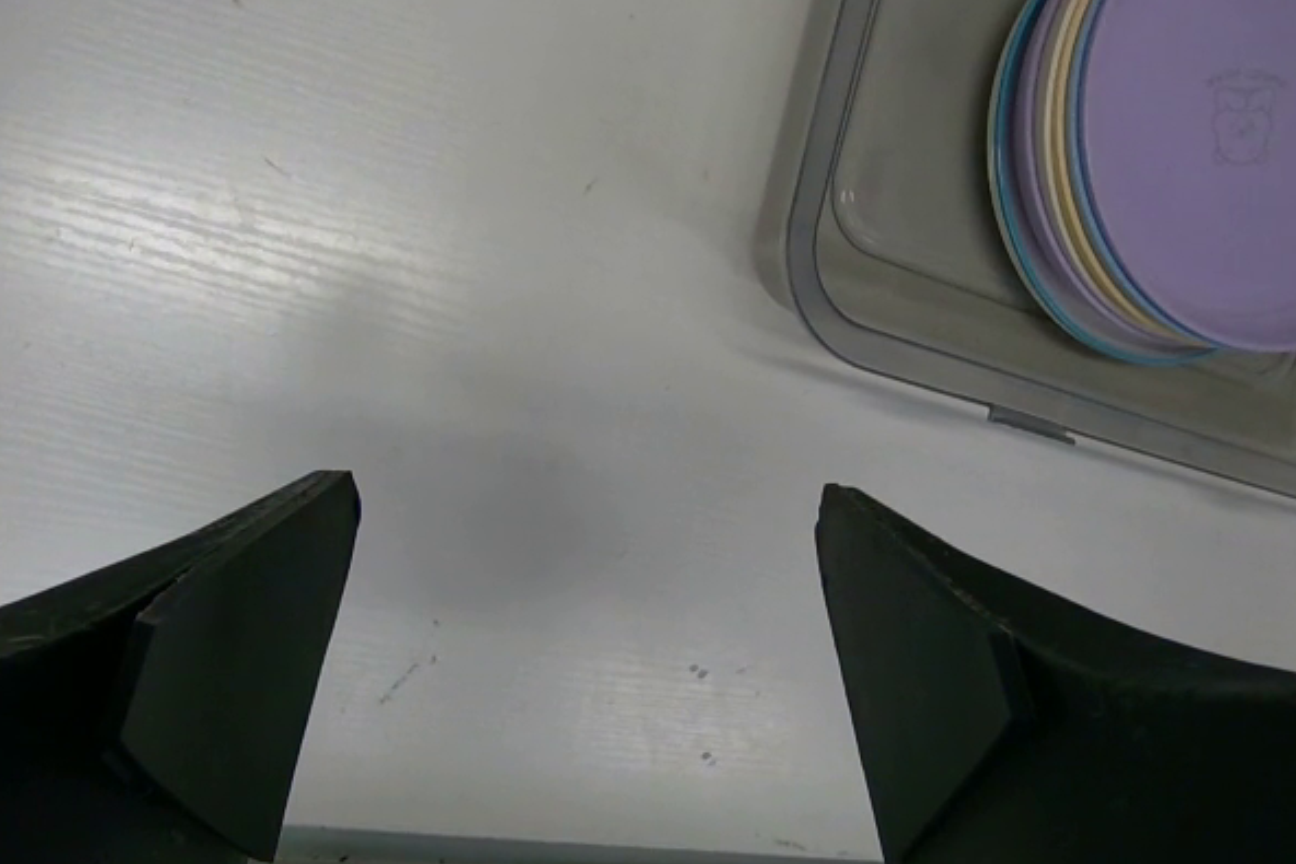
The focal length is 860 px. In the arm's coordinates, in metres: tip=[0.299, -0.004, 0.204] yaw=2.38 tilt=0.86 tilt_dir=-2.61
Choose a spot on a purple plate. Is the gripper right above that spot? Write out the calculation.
Purple plate: pixel (1200, 53)
Where the gripper would land: (447, 412)
Offset right in the picture ≈ 0.306 m
Offset up in the picture ≈ 0.153 m
Picture right, in the arm's axes = (cos(yaw), sin(yaw)) = (cos(2.38), sin(2.38)) = (-0.724, 0.690)
Picture up, in the arm's axes = (-sin(yaw), cos(yaw)) = (-0.690, -0.724)
Move = offset right × picture right + offset up × picture up = 0.306 × (-0.724, 0.690) + 0.153 × (-0.690, -0.724) = (-0.327, 0.100) m
Goal = tip + move = (0.299, -0.004) + (-0.327, 0.100) = (-0.028, 0.096) m
Length of the move = √((-0.327)² + 0.100²) = 0.342 m
Lined up (within 0.02 m)? 0.342 ≥ 0.02, so no
